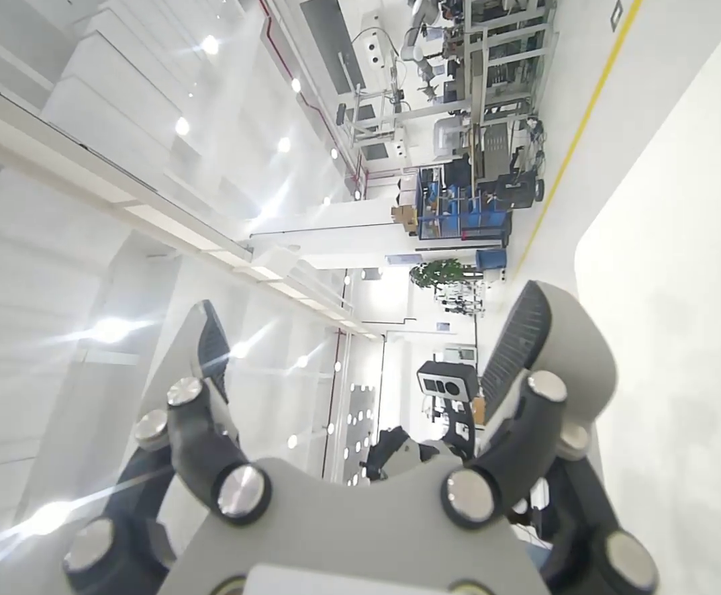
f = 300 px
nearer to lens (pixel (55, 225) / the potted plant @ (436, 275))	pixel (55, 225)
